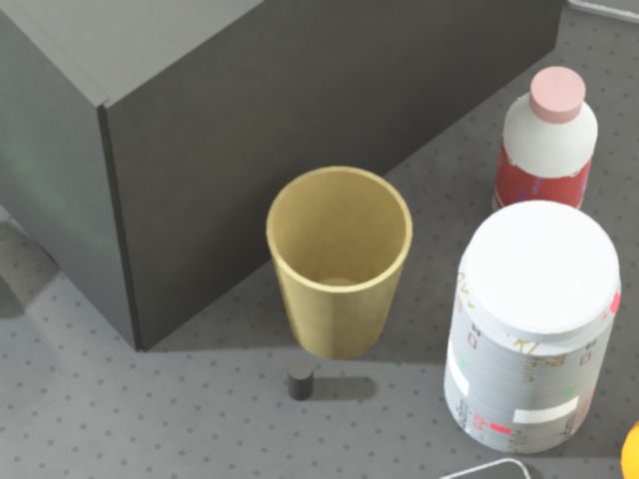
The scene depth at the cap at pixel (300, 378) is 45.0 in.
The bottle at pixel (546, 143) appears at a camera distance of 44.8 in.
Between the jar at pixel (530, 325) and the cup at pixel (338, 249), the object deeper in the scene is the cup.
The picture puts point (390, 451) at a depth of 45.4 in.
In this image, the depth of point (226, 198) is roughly 43.9 in.
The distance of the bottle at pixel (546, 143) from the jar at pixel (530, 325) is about 5.9 in.
